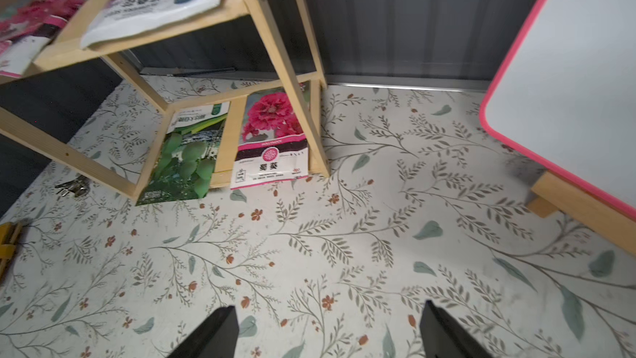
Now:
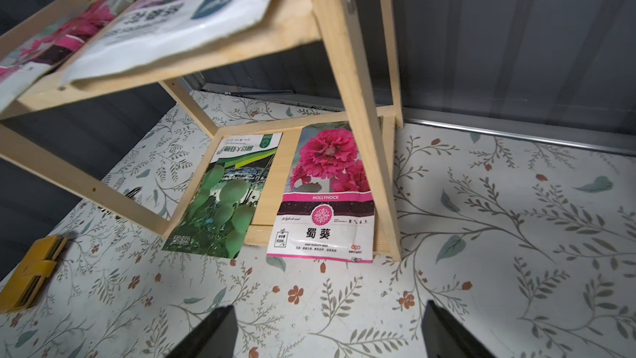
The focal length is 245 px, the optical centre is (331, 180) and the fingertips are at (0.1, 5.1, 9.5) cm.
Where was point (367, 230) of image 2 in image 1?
[304, 157]
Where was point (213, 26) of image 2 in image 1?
[192, 7]
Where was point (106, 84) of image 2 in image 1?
[115, 46]
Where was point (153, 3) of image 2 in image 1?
out of view
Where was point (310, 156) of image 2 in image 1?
[256, 115]
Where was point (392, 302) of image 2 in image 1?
[325, 202]
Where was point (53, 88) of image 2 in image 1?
[74, 49]
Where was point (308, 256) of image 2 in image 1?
[262, 182]
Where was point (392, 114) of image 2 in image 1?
[317, 77]
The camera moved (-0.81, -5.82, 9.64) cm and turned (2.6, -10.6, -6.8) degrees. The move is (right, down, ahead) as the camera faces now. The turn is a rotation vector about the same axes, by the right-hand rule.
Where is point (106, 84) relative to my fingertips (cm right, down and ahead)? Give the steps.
In image 1: (115, 46)
Lens distortion: small
Without the rotation = (115, 46) rotated by (-2.6, 10.6, 6.8) degrees = (202, 57)
Disparity in x = 202 - 106 = 96 px
Pixels from centre = 202 - 331 = -129 px
Depth = (focal length * move right - pixels from centre * move ahead) / disparity = (245 * (-0.81) - (-129) * 9.64) / 96 = (-198.45 - (-1243.56)) / 96 = 1045.11 / 96 = 10.9 cm
Right of the camera ~ -10.1 cm
Down from the camera ~ -4.0 cm
From the fingertips = (right, down, depth) - fingertips = (-10.1, -4.0, 10.9) - (0.1, 5.1, 9.5) = (-10.2, -9.1, 1.4) cm
If I closed now, would that point be between the fingertips? no
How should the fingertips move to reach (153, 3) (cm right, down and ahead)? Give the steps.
In image 1: out of view, so can't triangulate
Depth by eye ~ 13.4 cm
Right of the camera ~ -9.8 cm
Down from the camera ~ -9.1 cm
From the fingertips = (right, down, depth) - fingertips = (-9.8, -9.1, 13.4) - (0.1, 5.1, 9.5) = (-9.9, -14.2, 3.9) cm
If I closed now, would that point be between the fingertips? no
